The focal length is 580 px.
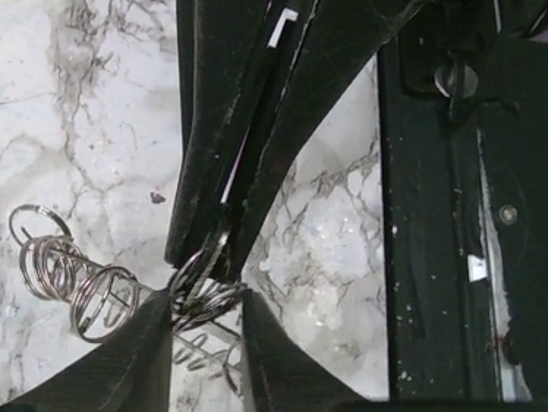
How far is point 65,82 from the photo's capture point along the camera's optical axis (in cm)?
36.3

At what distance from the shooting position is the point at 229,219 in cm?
13.2

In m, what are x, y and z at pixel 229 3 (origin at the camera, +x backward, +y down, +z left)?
(-0.106, -0.037, 0.008)

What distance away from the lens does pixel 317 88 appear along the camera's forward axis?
11.5cm

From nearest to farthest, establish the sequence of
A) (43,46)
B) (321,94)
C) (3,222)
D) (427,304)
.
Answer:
(321,94) → (3,222) → (427,304) → (43,46)

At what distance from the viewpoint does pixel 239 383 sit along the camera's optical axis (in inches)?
12.25

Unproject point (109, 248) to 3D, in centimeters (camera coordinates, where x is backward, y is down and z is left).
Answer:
(-32.8, 2.5, 9.6)

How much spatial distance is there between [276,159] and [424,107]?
0.295m

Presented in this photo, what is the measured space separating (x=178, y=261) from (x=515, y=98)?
1.104ft

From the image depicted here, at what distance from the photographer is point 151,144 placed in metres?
0.356

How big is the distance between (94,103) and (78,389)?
1.005 ft

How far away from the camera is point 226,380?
12.23 inches

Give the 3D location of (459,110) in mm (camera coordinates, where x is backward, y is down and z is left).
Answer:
(-388, -62, -121)

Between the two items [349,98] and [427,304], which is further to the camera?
[349,98]

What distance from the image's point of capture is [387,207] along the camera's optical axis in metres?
0.365

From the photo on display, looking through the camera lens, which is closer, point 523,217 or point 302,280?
point 302,280

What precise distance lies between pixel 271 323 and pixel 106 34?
31.7cm

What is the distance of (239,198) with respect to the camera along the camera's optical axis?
0.423 ft

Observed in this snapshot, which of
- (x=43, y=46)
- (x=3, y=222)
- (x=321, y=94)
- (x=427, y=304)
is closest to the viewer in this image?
(x=321, y=94)

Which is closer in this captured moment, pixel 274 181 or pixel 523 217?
pixel 274 181

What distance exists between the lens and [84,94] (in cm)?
36.2

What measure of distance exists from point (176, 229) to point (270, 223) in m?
0.216

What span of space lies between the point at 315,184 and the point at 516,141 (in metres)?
0.141
